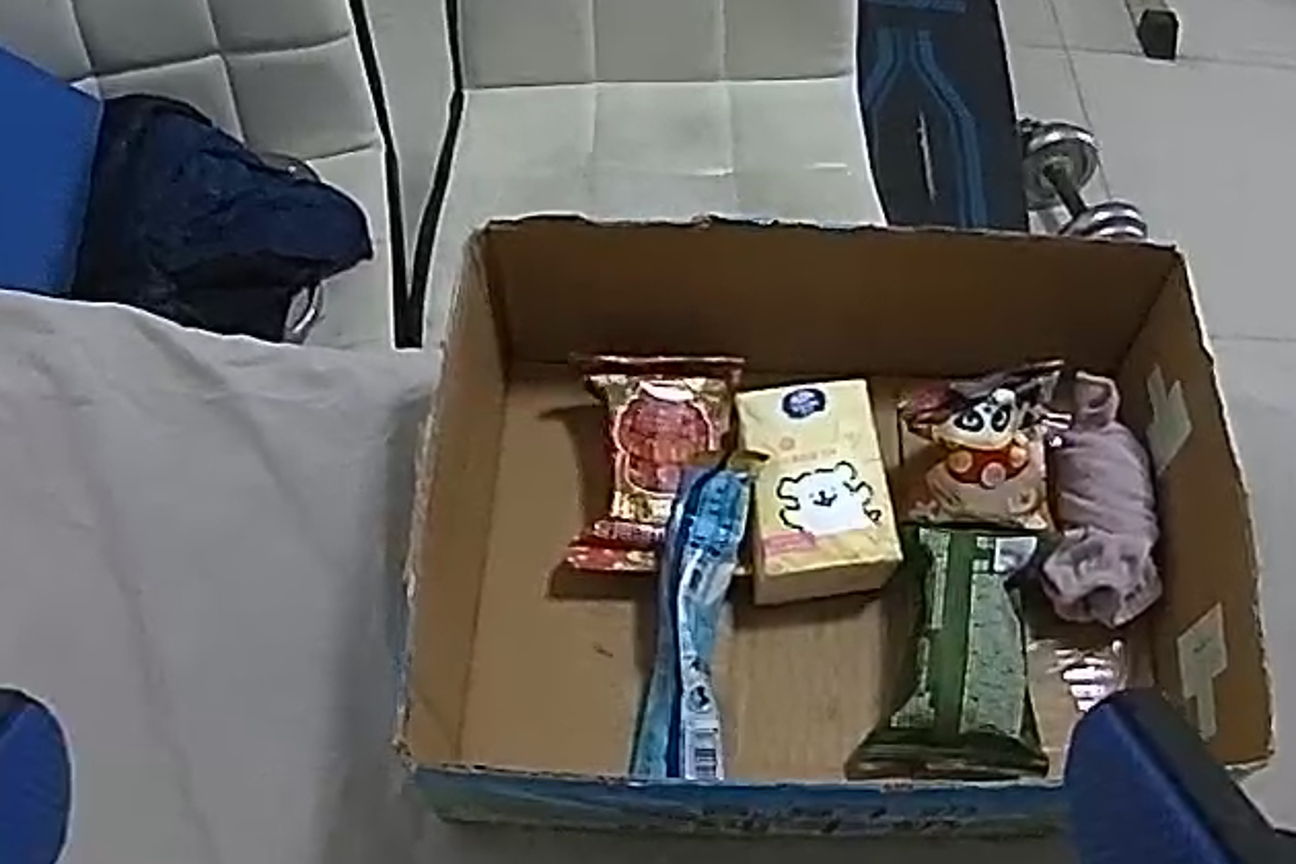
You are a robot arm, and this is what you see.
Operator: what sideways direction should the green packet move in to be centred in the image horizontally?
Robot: left
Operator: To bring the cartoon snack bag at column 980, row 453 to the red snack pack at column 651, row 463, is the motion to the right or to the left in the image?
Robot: left
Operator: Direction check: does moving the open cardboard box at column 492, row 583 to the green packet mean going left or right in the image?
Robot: right
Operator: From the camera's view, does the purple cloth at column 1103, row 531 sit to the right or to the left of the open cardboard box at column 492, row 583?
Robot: right
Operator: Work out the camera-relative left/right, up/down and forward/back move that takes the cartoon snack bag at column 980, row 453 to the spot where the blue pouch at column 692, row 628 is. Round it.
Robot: left: 0.13 m; down: 0.07 m; back: 0.01 m
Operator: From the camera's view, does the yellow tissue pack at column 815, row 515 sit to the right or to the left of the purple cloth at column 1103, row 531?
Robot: left
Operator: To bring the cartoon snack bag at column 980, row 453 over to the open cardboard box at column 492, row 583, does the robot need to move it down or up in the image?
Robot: down
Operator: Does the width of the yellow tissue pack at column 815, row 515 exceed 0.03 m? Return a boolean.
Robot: true
